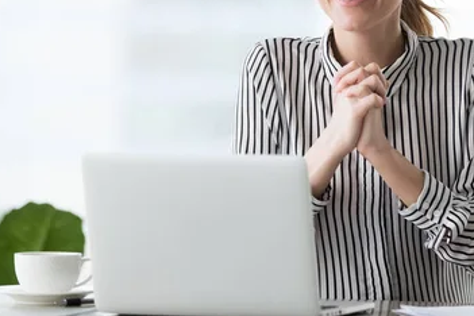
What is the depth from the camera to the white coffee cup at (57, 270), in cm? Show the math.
Edge pixels: (14, 272), (91, 273)
Real size parallel to the image plane ≈ 11.1 cm
Apparent size = sqrt((91 - 14)^2 + (273 - 272)^2) = 77 px
Focal length ≈ 2400 px
Distance from the camera = focal length * real size / apparent size = 2400 * 11.1 / 77 = 346.0 cm
